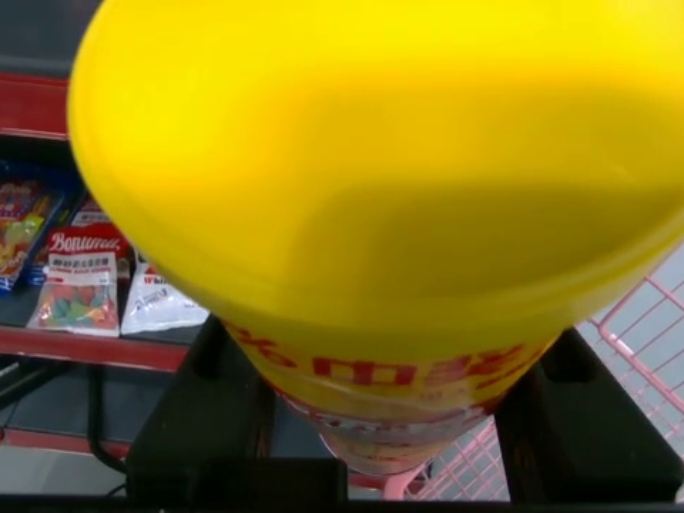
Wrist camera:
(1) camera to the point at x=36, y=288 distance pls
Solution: 26.7 inches
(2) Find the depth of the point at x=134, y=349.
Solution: 25.7 inches
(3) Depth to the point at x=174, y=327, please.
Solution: 25.7 inches
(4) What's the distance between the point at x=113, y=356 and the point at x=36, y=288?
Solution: 6.1 inches
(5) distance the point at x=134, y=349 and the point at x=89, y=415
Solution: 17.7 inches
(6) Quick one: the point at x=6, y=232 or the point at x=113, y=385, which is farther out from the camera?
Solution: the point at x=113, y=385
